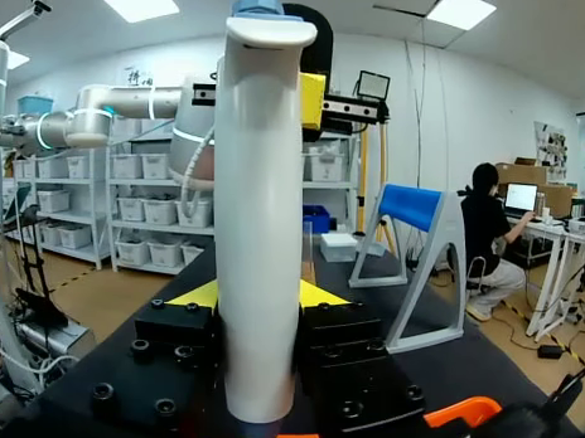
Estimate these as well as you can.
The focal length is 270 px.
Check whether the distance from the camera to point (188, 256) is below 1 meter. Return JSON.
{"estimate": false}

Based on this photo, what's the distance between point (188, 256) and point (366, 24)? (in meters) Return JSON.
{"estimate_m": 2.96}

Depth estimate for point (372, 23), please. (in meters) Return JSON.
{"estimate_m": 2.14}

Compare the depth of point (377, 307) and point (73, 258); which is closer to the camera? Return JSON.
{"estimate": "point (377, 307)"}

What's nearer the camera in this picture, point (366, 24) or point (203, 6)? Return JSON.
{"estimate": "point (203, 6)"}

